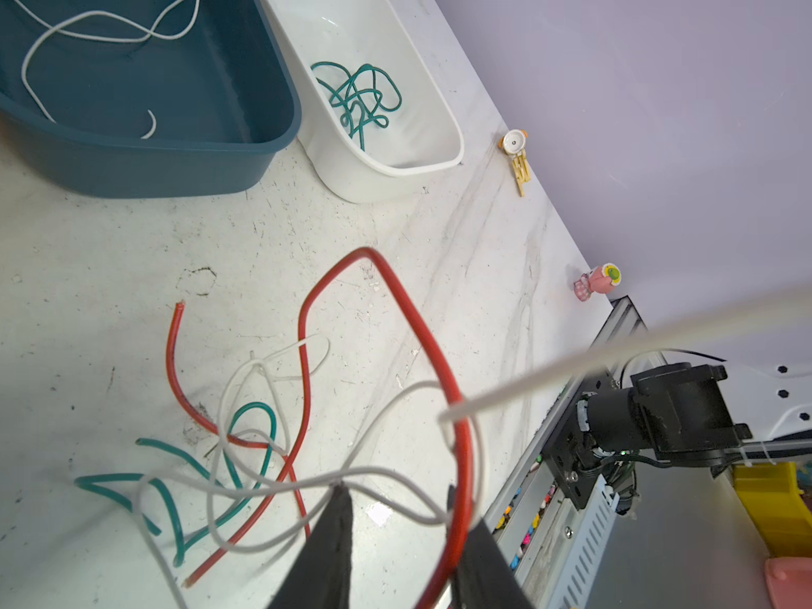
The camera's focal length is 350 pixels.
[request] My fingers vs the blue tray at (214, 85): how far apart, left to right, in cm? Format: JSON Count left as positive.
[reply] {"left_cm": 15.4}
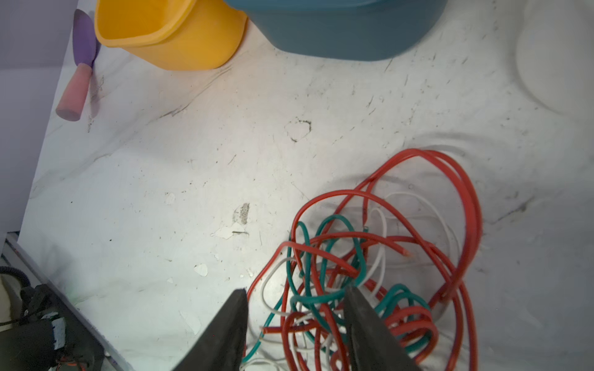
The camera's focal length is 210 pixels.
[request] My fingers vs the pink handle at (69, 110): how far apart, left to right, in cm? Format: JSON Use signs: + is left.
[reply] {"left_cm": 32.1}
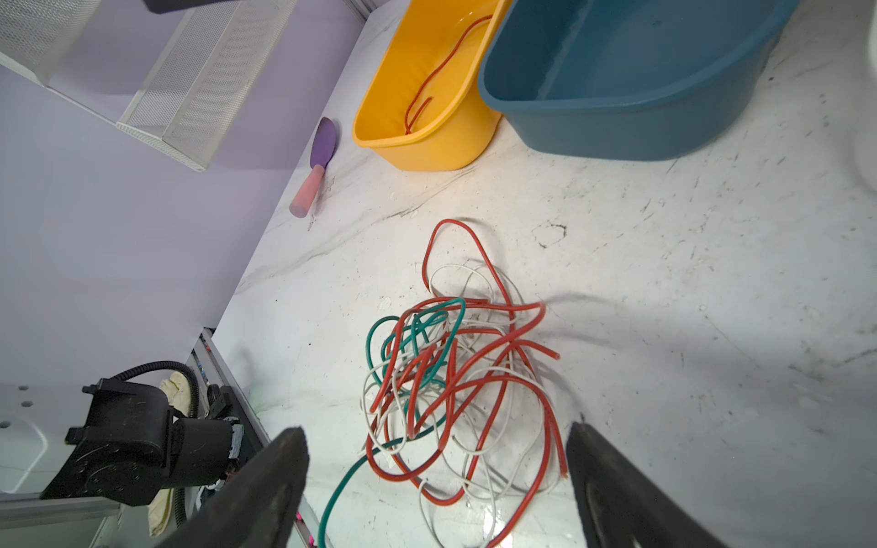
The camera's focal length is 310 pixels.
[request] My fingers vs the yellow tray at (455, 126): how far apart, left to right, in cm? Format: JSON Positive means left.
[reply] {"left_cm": -2.1}
